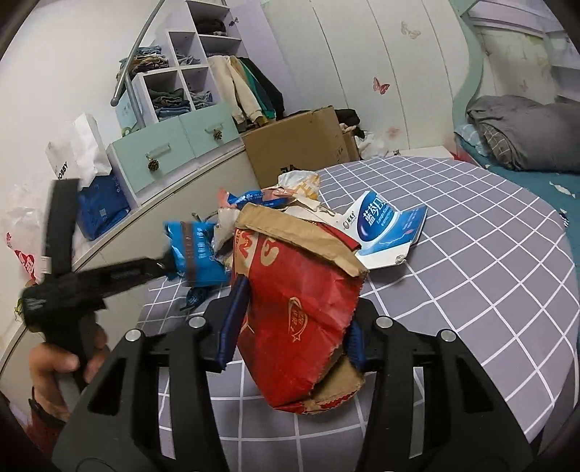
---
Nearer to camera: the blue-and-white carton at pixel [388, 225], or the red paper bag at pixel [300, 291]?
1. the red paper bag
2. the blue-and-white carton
1

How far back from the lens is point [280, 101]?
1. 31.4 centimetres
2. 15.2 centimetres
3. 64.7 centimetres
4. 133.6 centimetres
4

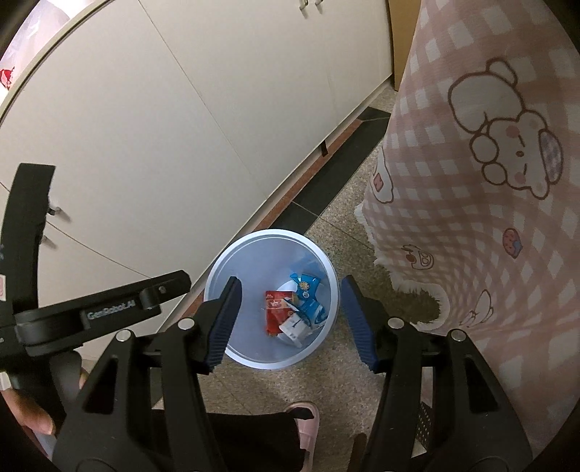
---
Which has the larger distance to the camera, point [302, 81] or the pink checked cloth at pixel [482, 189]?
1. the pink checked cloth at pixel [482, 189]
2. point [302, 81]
2

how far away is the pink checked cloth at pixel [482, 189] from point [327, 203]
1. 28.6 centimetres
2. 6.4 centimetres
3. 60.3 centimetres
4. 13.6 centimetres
3

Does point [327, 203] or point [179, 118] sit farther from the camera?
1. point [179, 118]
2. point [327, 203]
2

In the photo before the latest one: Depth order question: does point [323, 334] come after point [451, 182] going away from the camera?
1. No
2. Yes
1

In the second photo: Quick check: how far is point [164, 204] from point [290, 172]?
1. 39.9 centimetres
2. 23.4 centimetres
1

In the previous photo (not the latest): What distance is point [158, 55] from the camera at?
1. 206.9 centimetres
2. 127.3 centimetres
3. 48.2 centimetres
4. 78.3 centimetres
4

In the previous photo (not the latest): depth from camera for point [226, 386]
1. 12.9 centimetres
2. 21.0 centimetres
1

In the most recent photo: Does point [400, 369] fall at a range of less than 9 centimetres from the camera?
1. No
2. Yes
2

